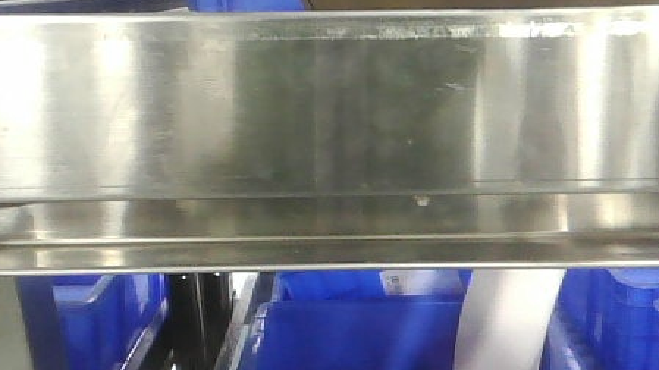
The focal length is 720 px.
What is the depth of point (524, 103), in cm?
26.4
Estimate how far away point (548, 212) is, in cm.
30.7
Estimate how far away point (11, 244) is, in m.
0.313
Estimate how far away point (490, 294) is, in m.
0.858
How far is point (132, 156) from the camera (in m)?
0.269
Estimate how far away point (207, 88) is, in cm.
26.3
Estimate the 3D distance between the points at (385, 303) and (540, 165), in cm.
67.4
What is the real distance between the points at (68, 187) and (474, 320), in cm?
66.2
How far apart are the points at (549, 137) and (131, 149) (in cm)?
15.6
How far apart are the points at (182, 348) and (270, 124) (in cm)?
109.2
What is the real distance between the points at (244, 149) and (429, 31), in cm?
8.1
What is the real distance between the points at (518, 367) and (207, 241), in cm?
61.3
